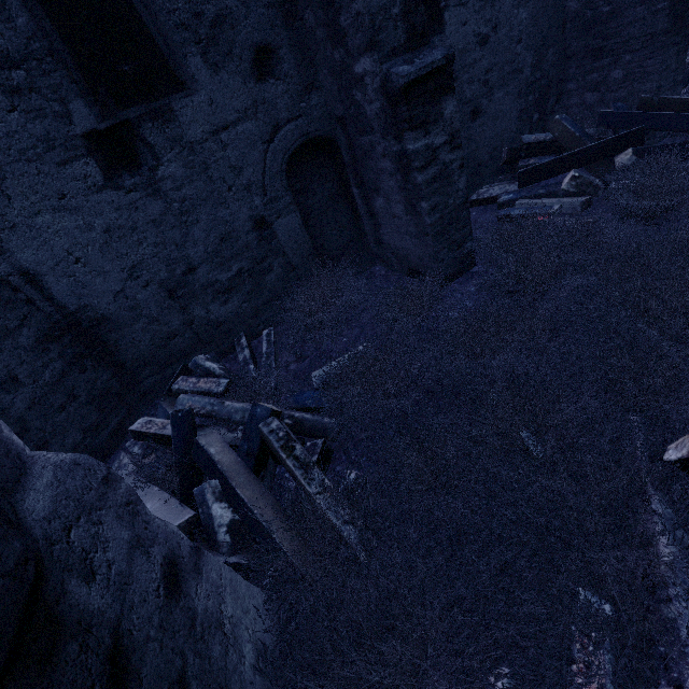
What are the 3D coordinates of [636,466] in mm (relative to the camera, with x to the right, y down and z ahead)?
(1534, 641, 1808)

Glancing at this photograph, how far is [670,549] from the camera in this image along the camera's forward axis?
1.49 meters

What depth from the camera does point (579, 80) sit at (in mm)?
5539

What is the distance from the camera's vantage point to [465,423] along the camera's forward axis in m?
2.37

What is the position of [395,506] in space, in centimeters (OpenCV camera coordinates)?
(30, 97, 205)

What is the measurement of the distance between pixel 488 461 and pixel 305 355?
2.61m

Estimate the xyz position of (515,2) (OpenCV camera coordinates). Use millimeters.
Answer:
(2393, -4794, 4832)

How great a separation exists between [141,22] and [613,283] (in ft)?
16.6

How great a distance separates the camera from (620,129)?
16.7ft

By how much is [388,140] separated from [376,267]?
2.01 m

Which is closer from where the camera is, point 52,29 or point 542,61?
point 52,29

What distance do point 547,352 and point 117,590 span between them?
9.49ft

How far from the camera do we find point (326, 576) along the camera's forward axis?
1.78m

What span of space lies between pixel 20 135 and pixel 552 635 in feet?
16.7

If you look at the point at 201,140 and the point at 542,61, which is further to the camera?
the point at 542,61

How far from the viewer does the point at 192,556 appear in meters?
1.51

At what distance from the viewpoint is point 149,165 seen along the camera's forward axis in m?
3.60

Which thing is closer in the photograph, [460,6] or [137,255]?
[137,255]

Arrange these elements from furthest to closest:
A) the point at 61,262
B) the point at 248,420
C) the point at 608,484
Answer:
the point at 61,262 → the point at 248,420 → the point at 608,484

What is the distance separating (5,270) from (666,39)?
27.4ft

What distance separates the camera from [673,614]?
131cm

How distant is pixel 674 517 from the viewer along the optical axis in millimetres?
1622

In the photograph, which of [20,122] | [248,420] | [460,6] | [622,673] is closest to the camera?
[622,673]
